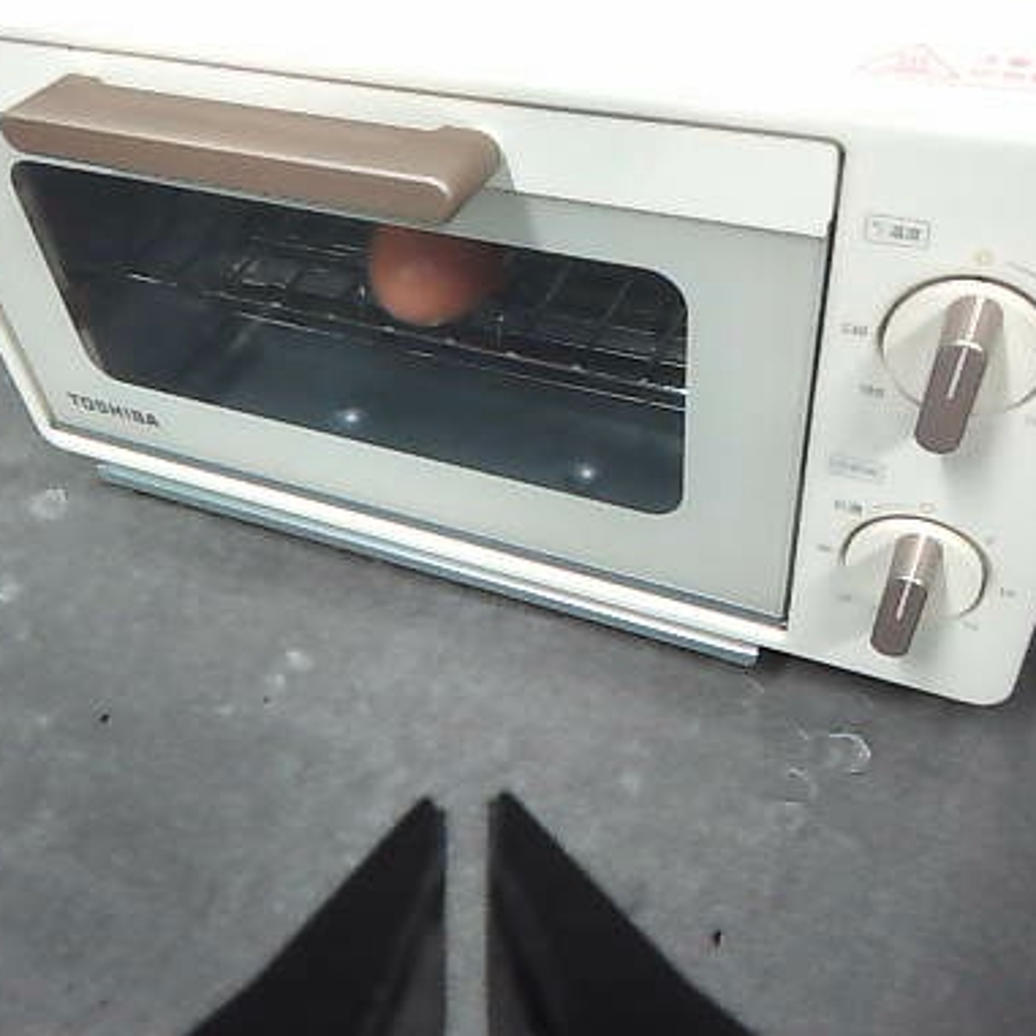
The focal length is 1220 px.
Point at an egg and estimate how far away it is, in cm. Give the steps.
Location: (433, 278)
Edges: (368, 270), (494, 291)
Size in pixels = sqrt((494 - 368)^2 + (291 - 270)^2) = 128 px
True size: about 4.1 cm
Depth = focal length * true size / size in pixels = 1220 * 4.1 / 128 = 39.1 cm
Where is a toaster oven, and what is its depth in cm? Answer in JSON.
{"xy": [664, 265], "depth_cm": 30.1}
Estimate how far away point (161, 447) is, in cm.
45.9
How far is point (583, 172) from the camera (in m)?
0.291
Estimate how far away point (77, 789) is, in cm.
40.1
